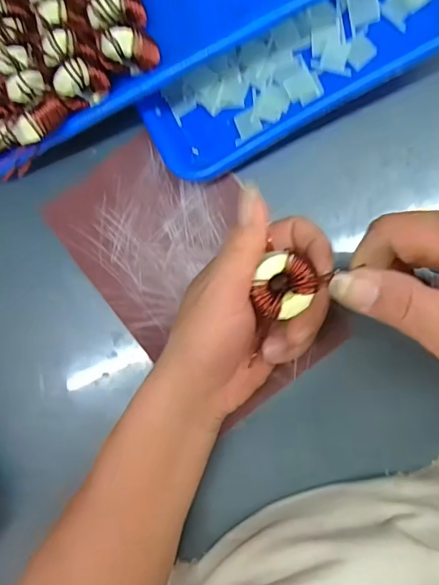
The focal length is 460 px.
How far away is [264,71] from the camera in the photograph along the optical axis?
13.81 inches

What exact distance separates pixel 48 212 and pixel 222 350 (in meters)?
0.211

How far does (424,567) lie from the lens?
270 mm

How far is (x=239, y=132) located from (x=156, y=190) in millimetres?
80

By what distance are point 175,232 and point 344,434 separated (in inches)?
8.05

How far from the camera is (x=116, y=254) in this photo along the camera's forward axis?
375mm

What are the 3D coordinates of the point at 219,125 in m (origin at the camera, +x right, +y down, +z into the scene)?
(0.000, -0.132, 0.364)

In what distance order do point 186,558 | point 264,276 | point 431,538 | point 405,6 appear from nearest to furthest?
point 264,276 < point 431,538 < point 405,6 < point 186,558

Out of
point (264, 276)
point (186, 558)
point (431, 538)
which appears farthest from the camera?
point (186, 558)

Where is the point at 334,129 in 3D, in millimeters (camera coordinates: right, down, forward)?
(89, -126, 356)

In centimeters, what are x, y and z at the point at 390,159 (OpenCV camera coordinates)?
(13.3, -10.3, 35.7)

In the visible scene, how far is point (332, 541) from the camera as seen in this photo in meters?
0.298

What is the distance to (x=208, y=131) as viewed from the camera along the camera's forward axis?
1.202 ft

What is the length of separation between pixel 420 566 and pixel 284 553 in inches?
3.24

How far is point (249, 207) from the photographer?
9.24 inches

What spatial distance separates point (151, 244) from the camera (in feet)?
1.217

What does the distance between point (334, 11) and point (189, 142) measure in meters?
0.141

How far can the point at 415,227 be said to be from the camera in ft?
0.756

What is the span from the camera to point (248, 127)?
35.5 centimetres

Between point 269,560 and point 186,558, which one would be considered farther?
point 186,558

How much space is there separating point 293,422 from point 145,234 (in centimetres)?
19.0

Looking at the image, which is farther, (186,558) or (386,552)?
(186,558)

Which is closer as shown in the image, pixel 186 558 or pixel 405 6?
pixel 405 6
